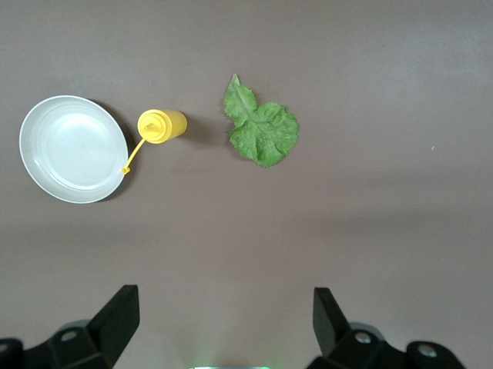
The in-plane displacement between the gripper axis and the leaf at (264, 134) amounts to 4.4 cm right and 10.9 cm up.
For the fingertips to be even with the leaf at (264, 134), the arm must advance 39.3 cm.
